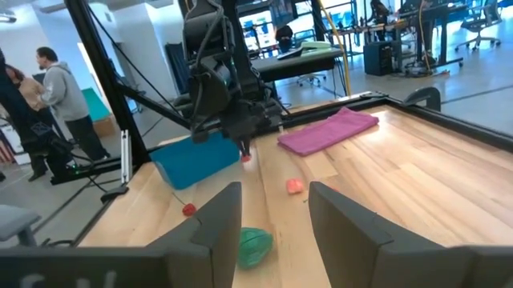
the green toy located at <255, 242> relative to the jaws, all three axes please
I'd say 1.0 cm left, 15.7 cm down and 14.7 cm forward.
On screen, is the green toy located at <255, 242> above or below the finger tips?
In the picture, the green toy located at <255, 242> is below the finger tips.
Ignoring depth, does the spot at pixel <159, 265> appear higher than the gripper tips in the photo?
No.
